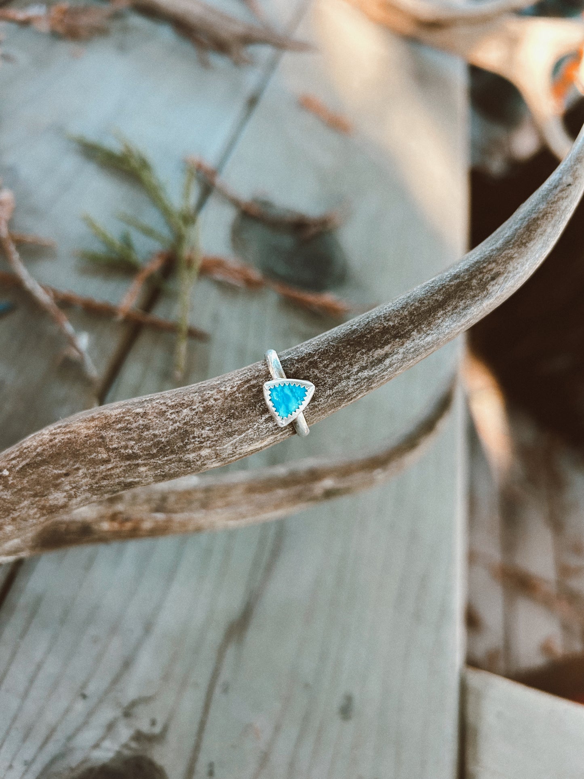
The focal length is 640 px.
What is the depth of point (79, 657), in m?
0.170
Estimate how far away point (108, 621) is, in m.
0.176
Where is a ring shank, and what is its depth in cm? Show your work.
Position in the image: (281, 374)
Endpoints: (268, 349), (305, 436)
Size in pixels = √((305 - 268)² + (436 - 349)²) = 95 px
Real size ≈ 1.9 cm
Depth = focal length · real size / size in pixels = 640 · 1.9 / 95 = 12.8 cm
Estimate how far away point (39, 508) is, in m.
0.142
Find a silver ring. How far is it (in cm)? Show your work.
Position in the image: (286, 395)
Endpoints: (268, 349), (302, 435)
Size in pixels = √((302 - 268)² + (435 - 349)²) = 92 px
Real size ≈ 1.8 cm
Depth = focal length · real size / size in pixels = 640 · 1.8 / 92 = 12.5 cm
